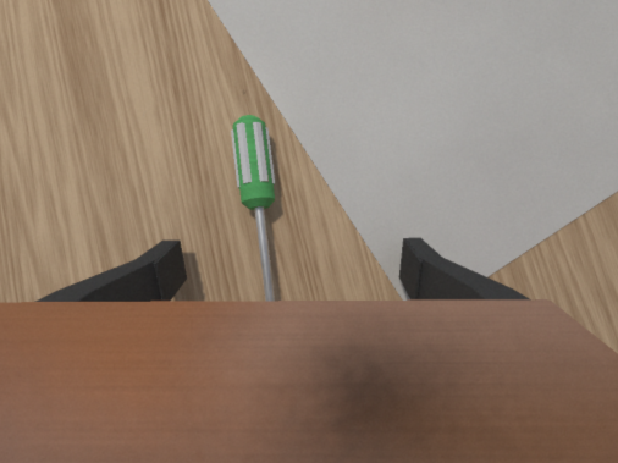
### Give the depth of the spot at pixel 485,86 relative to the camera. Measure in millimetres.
The depth is 148 mm.

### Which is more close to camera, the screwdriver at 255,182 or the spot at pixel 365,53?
That's the screwdriver at 255,182.

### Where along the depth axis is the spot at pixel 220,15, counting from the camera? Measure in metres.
It's roughly 0.152 m from the lens.

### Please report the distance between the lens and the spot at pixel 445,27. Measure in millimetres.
Estimated at 151 mm.

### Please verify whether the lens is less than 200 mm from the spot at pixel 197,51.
Yes.

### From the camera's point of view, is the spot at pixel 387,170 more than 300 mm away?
No.

